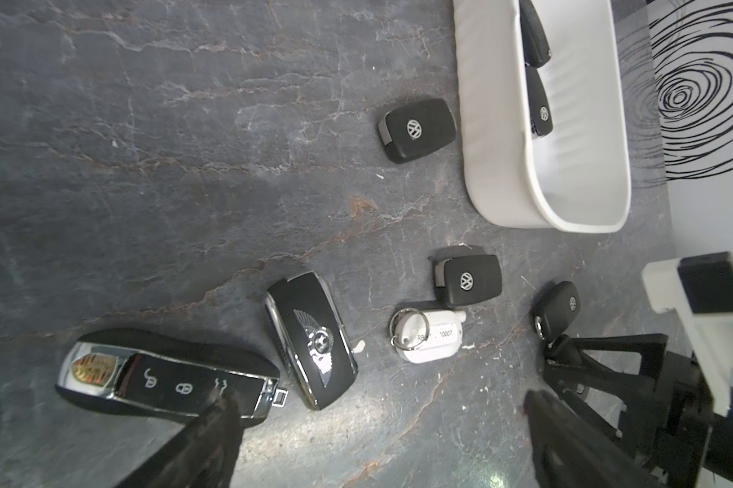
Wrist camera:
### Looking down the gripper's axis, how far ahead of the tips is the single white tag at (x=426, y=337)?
3.1 inches

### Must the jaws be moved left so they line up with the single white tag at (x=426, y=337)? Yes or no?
no

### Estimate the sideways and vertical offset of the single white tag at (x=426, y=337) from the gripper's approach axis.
right 1.1 inches; down 2.1 inches

